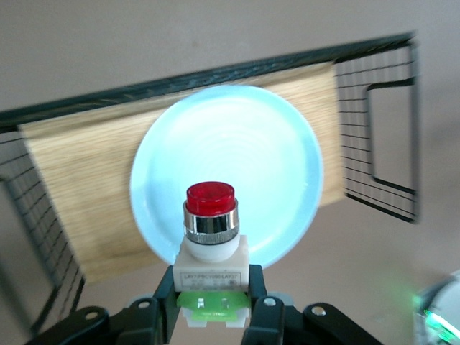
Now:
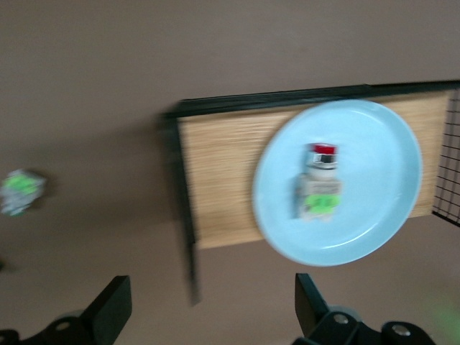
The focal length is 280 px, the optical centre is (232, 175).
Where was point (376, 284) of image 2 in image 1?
[321, 275]
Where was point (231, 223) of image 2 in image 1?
[121, 249]
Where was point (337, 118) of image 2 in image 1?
[217, 110]
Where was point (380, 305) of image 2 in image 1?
[330, 294]
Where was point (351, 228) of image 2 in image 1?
[264, 228]
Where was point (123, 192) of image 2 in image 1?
[12, 232]
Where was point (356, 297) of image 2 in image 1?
[305, 292]
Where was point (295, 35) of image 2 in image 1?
[181, 30]
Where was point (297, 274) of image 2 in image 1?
on the gripper
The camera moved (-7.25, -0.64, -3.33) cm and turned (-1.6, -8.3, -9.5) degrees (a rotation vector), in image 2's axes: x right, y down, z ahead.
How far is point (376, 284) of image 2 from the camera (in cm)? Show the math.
Same point in image 1: (321, 275)
Lens distortion: small
Corrected for the turn = (321, 275) rotated by (1.6, 8.3, 9.5) degrees = (348, 289)
Disparity in x = 348 - 376 = -28 px
Pixels from centre = 348 - 232 = 116 px
Depth = (focal length · move right - pixels from centre · move ahead) / disparity = (280 · (-7.25) - 116 · (-3.33)) / (-28) = (-2030 - (-386.28)) / (-28) = -1643.72 / (-28) = 58.7 cm
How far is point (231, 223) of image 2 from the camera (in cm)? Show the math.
Same point in image 1: (121, 249)
Lens distortion: small
Corrected for the turn = (121, 249) rotated by (1.6, 8.3, 9.5) degrees = (157, 222)
Disparity in x = 157 - 231 = -74 px
Pixels from centre = 157 - 232 = -75 px
Depth = (focal length · move right - pixels from centre · move ahead) / disparity = (280 · (-7.25) - (-75) · (-3.33)) / (-74) = (-2030 - 249.75) / (-74) = -2279.75 / (-74) = 30.8 cm
